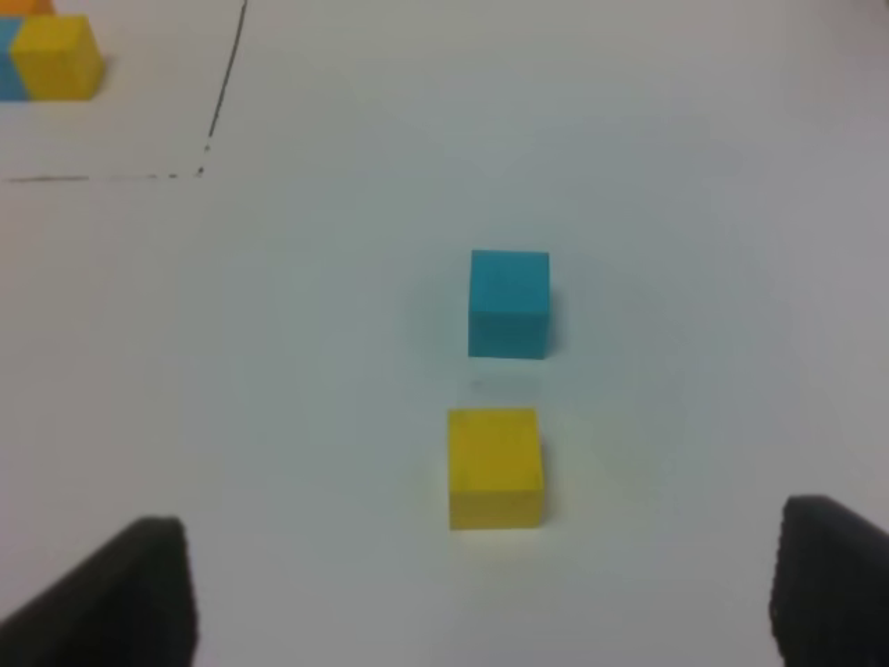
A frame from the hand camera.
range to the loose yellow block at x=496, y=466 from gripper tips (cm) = 24.1
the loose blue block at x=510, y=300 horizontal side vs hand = right
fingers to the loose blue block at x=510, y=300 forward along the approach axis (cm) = 28.7
